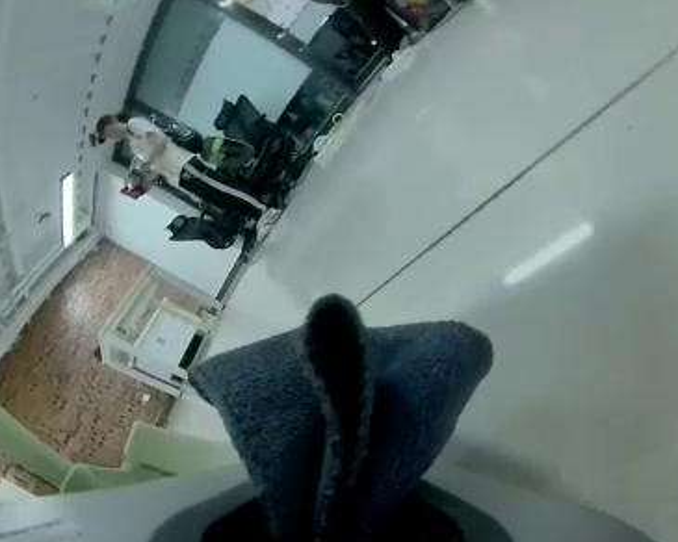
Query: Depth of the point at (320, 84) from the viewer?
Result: 9.8 feet
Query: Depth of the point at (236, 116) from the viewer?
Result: 8.8 feet
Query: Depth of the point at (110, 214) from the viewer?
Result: 12.8 feet
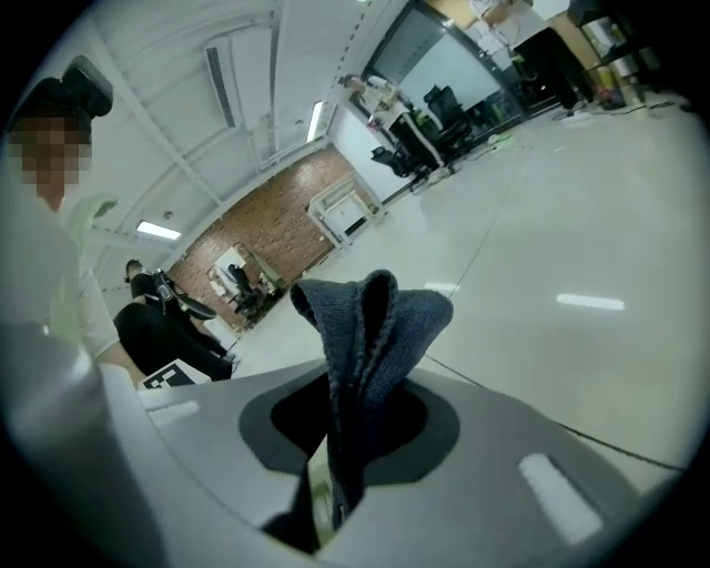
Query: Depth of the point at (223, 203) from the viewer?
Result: 10.2 feet
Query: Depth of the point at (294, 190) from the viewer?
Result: 12.3 feet
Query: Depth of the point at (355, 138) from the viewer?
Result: 11.3 feet
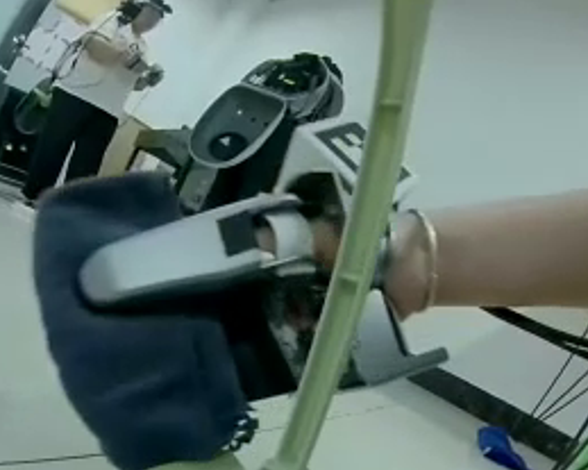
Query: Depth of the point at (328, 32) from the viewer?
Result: 8.9 feet
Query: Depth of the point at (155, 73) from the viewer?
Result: 6.7 feet
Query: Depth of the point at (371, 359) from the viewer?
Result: 0.5 feet
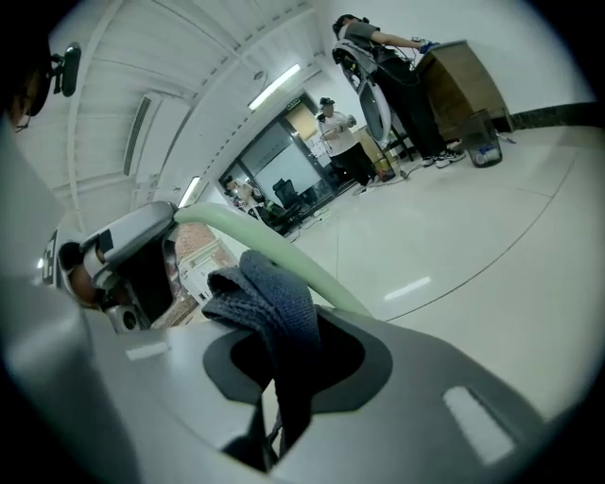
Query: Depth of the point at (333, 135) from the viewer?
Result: 5.7 feet
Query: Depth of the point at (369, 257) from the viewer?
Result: 1.8 feet
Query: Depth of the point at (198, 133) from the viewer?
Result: 7.2 feet
